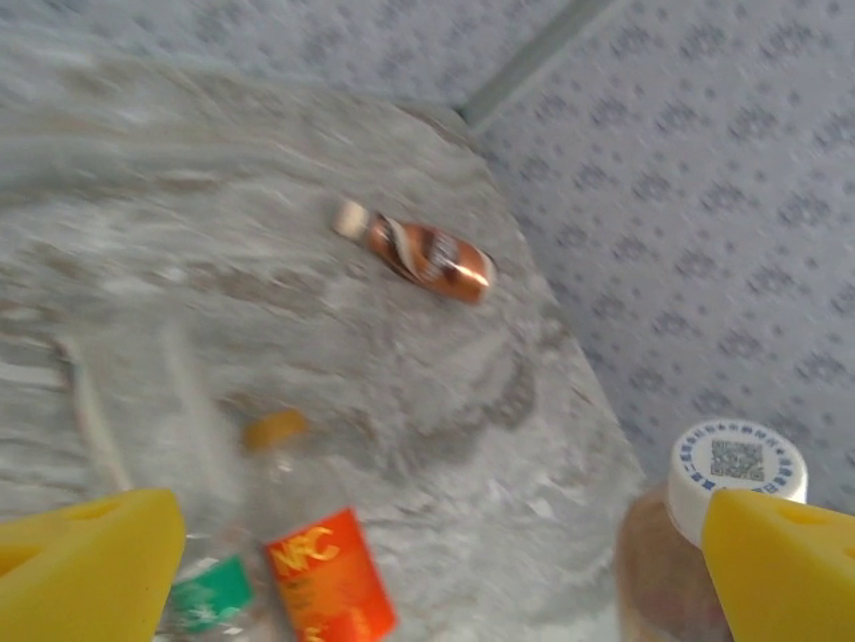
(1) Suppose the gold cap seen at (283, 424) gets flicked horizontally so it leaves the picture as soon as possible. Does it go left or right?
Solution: left
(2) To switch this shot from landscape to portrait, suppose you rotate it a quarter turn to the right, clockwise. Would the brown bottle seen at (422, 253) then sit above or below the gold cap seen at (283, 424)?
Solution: below
